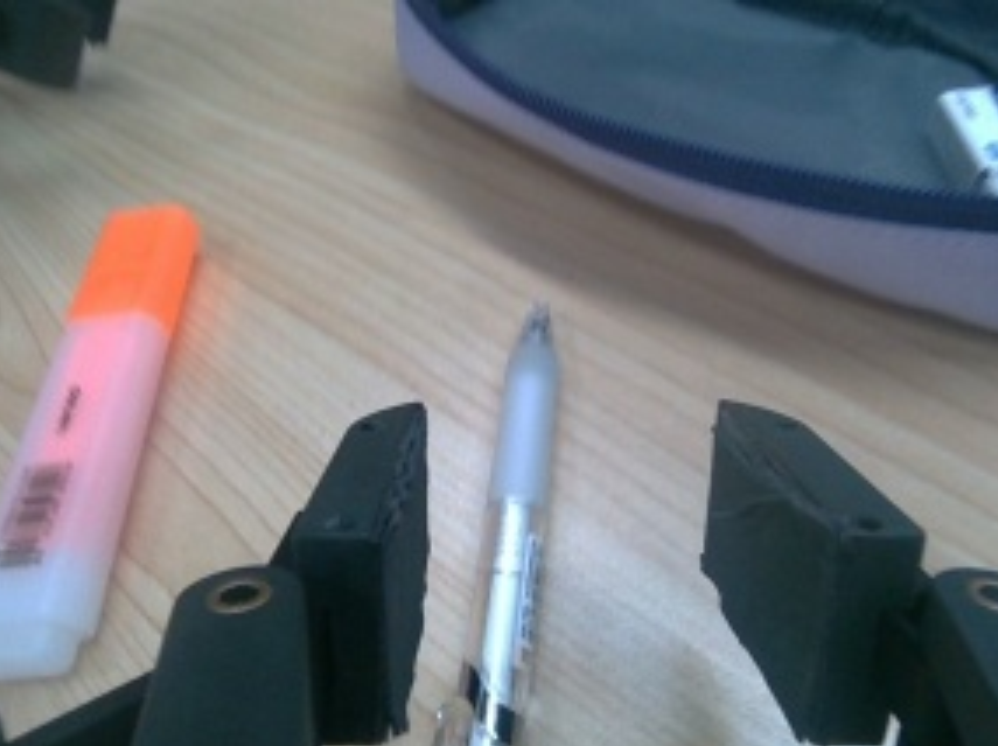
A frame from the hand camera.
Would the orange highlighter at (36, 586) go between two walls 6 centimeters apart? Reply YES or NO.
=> YES
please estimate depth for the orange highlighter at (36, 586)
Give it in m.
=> around 0.139 meters
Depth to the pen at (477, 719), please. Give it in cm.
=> around 12.0 centimeters
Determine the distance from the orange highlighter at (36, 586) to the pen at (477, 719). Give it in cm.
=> around 8.6 centimeters
